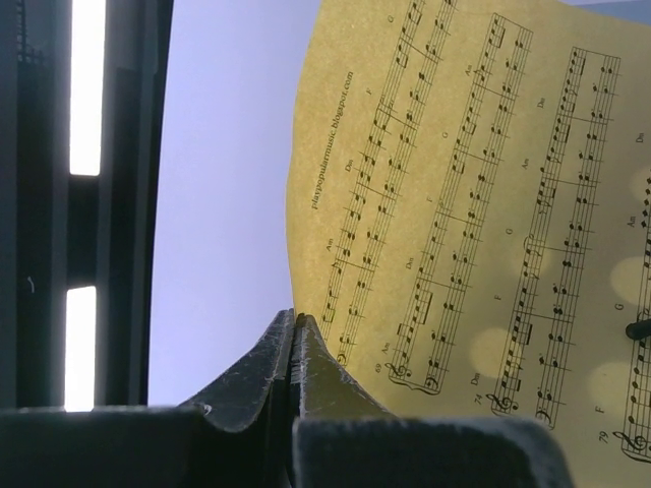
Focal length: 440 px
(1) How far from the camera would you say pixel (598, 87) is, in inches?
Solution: It's 7.8 inches away.
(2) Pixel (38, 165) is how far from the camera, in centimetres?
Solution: 132.2 centimetres from the camera.
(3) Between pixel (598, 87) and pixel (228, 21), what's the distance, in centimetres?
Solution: Roughly 49.4 centimetres.
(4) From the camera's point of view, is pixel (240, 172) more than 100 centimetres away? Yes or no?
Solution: No.
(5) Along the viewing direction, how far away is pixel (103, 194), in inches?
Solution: 59.2 inches, roughly.
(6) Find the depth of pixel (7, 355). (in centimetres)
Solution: I'd estimate 130.9 centimetres.
